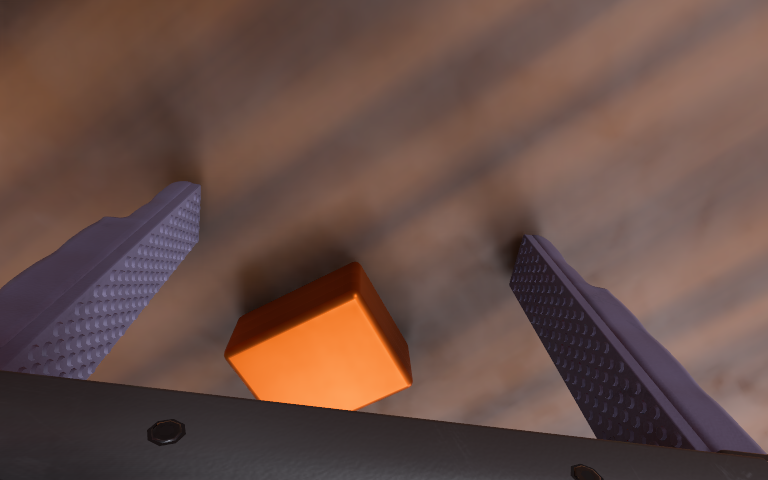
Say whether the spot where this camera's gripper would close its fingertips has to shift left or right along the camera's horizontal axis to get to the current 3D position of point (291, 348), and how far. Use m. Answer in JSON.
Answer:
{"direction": "left", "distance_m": 0.027}

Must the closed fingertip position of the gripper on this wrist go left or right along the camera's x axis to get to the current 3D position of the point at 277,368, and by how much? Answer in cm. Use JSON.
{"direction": "left", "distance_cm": 3.3}

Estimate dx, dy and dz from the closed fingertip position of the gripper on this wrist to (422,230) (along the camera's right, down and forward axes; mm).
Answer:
(25, -3, 4)

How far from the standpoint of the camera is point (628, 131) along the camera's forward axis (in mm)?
200

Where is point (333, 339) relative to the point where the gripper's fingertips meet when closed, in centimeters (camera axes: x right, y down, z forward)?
(-1.1, 3.9, -1.3)

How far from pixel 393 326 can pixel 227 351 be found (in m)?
0.068

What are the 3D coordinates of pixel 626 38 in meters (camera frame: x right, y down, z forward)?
(0.088, -0.073, 0.187)

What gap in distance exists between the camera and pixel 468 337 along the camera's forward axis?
0.233 metres

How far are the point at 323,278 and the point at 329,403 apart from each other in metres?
0.050

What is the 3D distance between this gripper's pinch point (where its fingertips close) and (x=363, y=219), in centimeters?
0.7

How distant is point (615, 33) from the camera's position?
0.186 metres

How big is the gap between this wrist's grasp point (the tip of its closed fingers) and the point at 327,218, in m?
0.016

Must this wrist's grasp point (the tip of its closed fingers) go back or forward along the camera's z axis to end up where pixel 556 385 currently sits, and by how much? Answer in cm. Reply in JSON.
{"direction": "forward", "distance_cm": 3.6}

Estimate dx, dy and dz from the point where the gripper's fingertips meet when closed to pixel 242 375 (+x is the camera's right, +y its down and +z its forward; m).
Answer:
(-0.047, 0.054, -0.008)

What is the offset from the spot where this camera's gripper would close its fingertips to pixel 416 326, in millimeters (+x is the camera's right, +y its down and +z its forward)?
(23, 40, 21)

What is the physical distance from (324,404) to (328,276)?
52 mm

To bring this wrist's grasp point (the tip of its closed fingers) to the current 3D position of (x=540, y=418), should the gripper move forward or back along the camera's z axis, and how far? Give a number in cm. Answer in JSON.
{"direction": "forward", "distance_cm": 4.4}

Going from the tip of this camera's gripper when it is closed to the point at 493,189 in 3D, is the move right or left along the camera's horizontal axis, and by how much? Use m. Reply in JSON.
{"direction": "right", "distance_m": 0.053}

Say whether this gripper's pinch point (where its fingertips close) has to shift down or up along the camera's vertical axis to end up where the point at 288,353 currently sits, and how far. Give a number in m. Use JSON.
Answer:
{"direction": "down", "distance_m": 0.045}

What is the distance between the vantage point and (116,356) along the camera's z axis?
0.230 metres
